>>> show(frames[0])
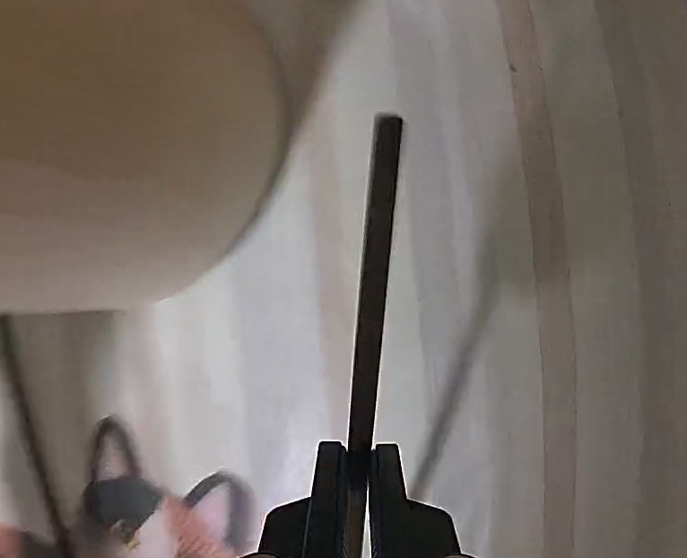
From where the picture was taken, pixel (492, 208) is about 19.9 centimetres away.
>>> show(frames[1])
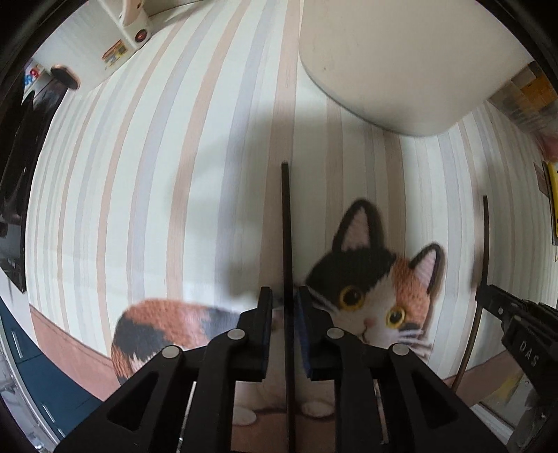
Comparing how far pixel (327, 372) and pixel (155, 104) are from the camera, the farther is pixel (155, 104).
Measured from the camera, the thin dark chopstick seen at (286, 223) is 13.9 centimetres away.
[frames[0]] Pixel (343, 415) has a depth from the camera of 21.8 centimetres.
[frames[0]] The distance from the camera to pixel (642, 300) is 18.2 centimetres.
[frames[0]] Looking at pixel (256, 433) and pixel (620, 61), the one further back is pixel (256, 433).
